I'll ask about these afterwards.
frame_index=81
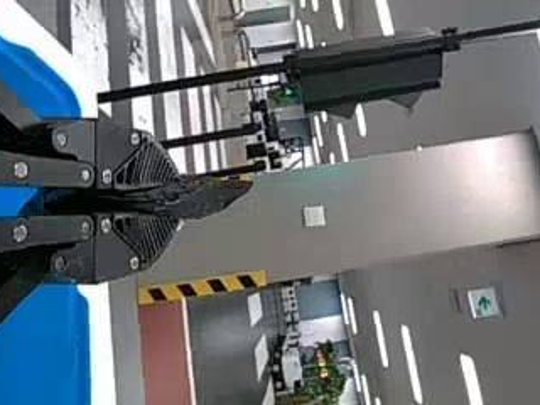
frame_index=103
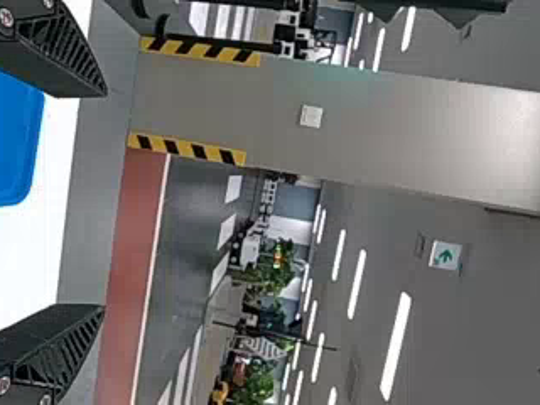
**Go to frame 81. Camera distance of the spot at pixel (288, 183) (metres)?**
2.28

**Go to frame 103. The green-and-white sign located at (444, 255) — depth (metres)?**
3.18

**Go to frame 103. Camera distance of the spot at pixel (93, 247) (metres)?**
2.04

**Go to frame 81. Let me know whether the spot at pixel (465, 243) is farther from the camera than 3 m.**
No.

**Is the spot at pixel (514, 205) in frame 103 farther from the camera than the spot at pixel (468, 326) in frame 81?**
No.

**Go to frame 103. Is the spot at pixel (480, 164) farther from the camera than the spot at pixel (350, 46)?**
No.

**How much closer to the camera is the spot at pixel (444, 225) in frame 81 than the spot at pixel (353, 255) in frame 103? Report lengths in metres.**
4.07

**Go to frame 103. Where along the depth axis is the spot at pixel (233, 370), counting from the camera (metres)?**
7.98

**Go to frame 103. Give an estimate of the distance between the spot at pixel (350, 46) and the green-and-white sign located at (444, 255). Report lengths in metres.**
5.59

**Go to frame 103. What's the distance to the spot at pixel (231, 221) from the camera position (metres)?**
6.42

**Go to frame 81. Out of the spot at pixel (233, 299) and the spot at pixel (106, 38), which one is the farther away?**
spot at pixel (233, 299)

